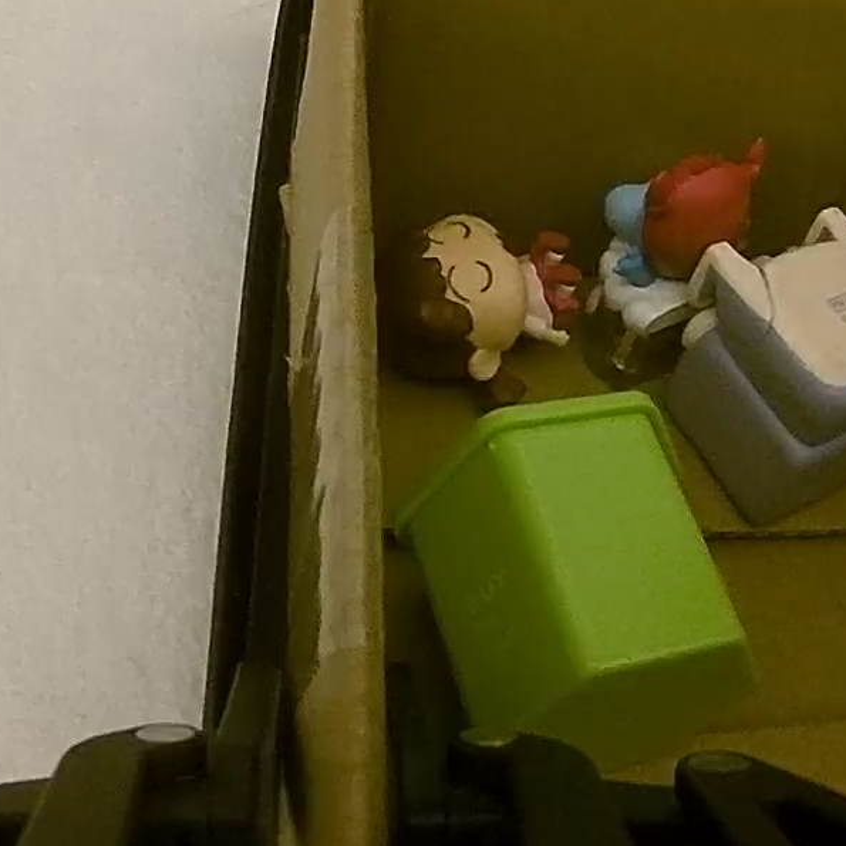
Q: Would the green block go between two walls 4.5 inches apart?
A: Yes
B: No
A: A
